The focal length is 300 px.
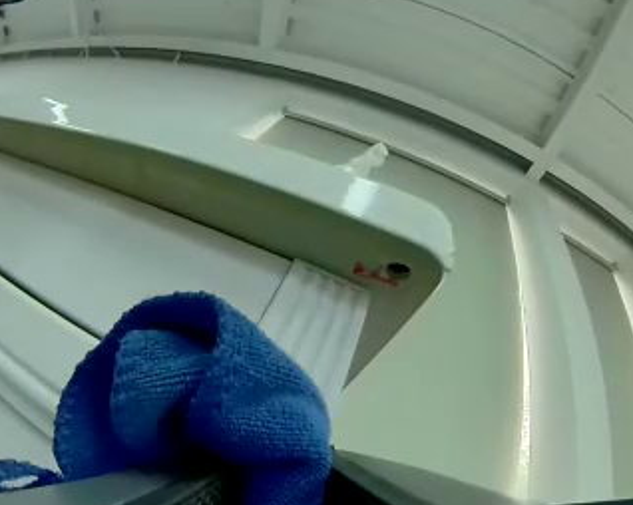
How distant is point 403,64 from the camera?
75.90 inches

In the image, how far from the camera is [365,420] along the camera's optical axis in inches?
30.83

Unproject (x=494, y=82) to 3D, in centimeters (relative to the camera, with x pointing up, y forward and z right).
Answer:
(116.4, 179.9, 119.7)

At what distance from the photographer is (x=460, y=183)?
1.987 metres

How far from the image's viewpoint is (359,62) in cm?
200.9

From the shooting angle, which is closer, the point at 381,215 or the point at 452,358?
the point at 381,215

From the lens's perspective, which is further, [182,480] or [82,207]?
[82,207]

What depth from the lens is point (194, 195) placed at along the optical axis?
0.179 meters

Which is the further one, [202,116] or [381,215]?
[202,116]

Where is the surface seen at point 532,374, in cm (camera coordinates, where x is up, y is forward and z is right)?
(-45.9, 101.8, 88.3)

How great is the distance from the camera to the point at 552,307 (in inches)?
44.50

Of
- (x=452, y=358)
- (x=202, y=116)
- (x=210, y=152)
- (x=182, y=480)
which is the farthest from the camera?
(x=202, y=116)

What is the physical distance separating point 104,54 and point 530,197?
3.674m

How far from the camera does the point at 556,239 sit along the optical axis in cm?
149.4

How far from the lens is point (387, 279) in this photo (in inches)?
6.80

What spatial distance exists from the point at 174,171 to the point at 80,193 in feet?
0.290

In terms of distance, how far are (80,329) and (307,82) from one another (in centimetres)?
241.4

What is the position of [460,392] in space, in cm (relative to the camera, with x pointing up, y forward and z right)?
(-47.0, 92.6, 51.2)

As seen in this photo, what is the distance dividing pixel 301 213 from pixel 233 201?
0.042 m

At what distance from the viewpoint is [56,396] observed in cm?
9.5

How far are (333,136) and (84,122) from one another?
76.37 inches

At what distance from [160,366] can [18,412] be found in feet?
0.338

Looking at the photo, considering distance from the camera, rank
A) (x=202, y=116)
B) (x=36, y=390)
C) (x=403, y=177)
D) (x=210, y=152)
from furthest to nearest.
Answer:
(x=403, y=177)
(x=202, y=116)
(x=210, y=152)
(x=36, y=390)
